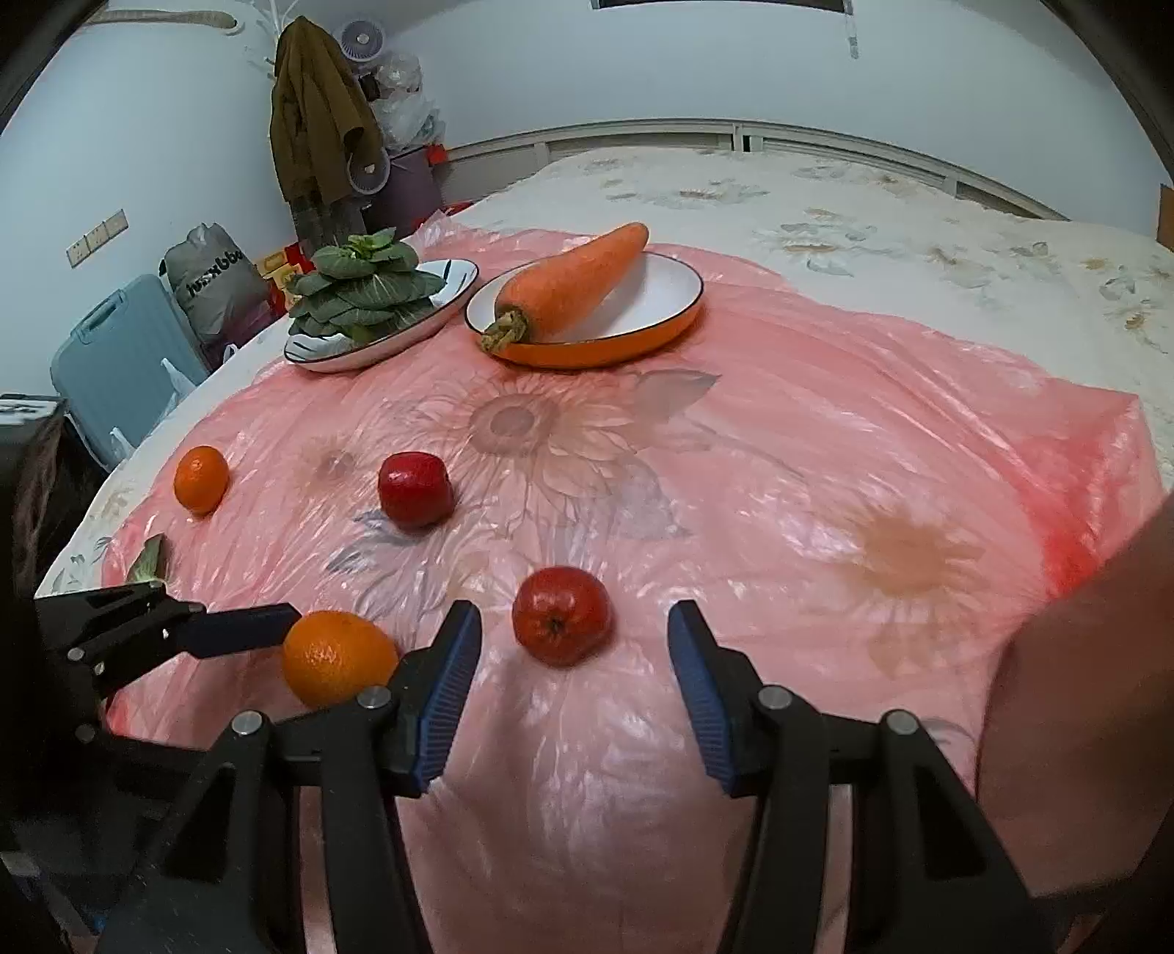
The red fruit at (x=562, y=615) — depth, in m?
About 0.134 m from the camera.
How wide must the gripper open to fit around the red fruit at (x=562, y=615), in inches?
It measures about 1.3 in.
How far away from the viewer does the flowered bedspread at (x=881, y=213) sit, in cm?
Somewhere near 47.2 cm.
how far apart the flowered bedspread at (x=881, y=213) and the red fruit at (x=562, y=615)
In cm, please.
Around 74.4 cm, point to point.
